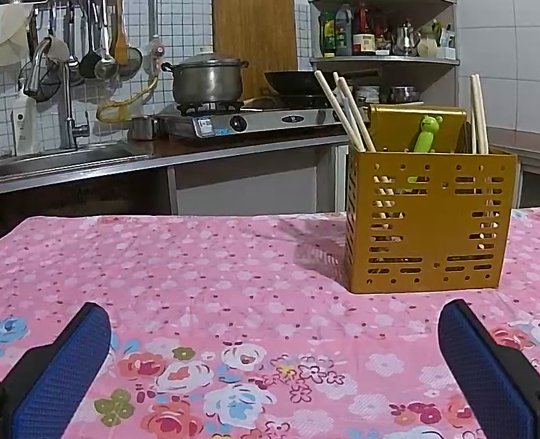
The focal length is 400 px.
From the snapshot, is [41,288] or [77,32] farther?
[77,32]

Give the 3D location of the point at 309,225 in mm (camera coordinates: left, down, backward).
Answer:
(-51, 7, -508)

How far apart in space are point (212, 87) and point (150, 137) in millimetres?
329

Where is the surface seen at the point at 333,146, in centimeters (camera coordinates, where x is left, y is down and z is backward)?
(-22.0, -25.1, -136.6)

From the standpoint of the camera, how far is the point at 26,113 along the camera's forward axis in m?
1.22

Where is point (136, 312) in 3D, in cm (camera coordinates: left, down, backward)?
(11.2, 7.9, -32.0)

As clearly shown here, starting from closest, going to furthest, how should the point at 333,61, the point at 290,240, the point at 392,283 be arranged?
1. the point at 392,283
2. the point at 290,240
3. the point at 333,61

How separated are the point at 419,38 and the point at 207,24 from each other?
0.99m

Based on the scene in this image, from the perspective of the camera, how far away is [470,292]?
13.19 inches

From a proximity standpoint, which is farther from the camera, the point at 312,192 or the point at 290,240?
the point at 312,192

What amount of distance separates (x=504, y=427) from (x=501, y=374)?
1.2cm

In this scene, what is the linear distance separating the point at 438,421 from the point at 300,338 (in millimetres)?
122

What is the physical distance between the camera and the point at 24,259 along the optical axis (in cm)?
40.9

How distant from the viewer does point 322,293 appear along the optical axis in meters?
0.35

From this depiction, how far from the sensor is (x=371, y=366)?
256 mm

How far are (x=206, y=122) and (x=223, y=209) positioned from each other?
27.5 centimetres

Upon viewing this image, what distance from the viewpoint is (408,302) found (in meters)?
0.33

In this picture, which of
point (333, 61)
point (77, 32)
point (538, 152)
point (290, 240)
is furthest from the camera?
point (333, 61)

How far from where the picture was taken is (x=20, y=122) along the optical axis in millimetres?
1209

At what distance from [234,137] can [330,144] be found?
1.129 feet

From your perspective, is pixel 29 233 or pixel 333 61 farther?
pixel 333 61

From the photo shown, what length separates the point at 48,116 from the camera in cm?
129.9

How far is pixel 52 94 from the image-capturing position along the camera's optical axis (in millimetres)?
1270
